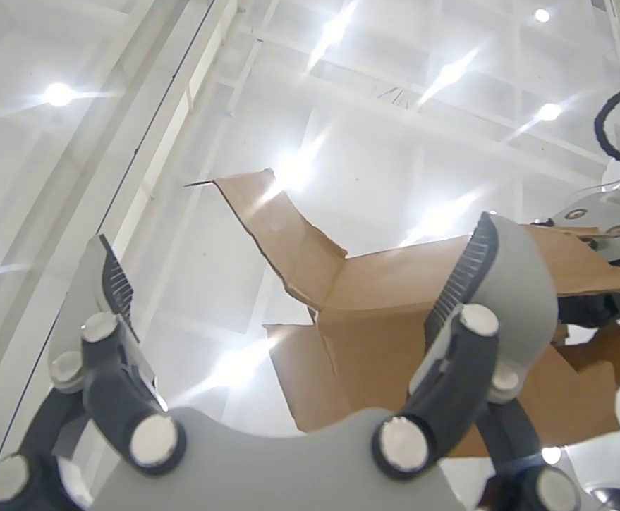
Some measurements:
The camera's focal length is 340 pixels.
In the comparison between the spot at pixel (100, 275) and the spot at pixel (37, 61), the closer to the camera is the spot at pixel (100, 275).
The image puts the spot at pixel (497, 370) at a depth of 8.5 centimeters.
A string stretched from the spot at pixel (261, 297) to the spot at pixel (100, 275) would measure 411.4 centimeters.
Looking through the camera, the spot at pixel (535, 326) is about 8.4 centimeters away.
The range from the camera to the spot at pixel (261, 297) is 415.0 centimeters.
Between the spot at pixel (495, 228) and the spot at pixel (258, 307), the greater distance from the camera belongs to the spot at pixel (258, 307).
